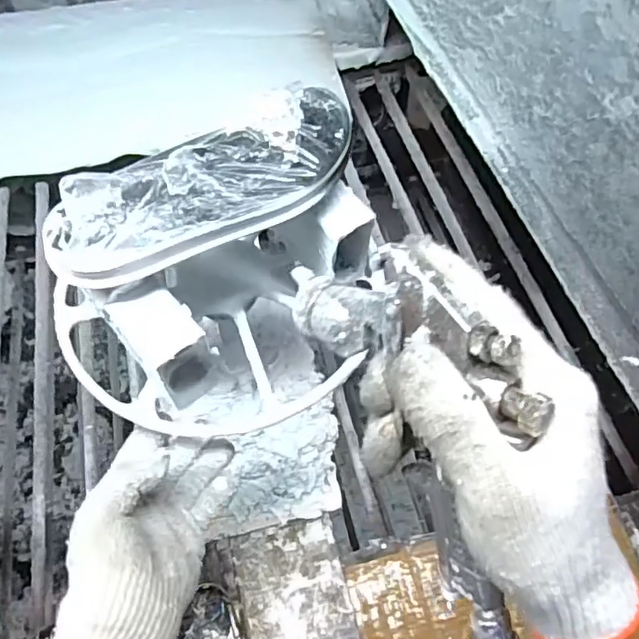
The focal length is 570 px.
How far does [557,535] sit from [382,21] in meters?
1.10

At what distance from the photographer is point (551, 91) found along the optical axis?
2.093ft

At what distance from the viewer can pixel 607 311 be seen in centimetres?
61.2

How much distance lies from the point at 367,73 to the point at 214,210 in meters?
0.88

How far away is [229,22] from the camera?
1.12m

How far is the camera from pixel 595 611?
0.739 feet

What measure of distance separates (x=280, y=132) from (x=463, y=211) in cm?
96.4

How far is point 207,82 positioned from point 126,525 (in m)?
0.89

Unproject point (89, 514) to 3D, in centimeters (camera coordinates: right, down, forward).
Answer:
(-14.5, 12.3, 36.0)

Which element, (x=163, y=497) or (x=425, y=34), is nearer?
(x=163, y=497)

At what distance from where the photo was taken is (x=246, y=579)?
576 mm

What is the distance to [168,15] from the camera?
1.11 metres

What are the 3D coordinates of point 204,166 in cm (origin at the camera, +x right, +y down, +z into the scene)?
(-8.0, -10.7, 39.9)

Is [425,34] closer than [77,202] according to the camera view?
No

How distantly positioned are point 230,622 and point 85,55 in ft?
3.26

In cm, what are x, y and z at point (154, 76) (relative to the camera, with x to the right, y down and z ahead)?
(-30.1, -44.4, 104.6)

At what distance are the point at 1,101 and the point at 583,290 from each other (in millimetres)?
1008

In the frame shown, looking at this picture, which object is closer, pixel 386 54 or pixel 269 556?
pixel 269 556

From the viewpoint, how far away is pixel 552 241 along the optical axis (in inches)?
26.26

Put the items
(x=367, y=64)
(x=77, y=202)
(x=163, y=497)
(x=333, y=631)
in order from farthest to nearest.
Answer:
(x=367, y=64) > (x=333, y=631) > (x=163, y=497) > (x=77, y=202)

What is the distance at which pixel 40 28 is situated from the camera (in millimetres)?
1117

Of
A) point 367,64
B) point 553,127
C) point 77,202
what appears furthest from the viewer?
point 367,64

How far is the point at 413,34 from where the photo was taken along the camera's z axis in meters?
0.91
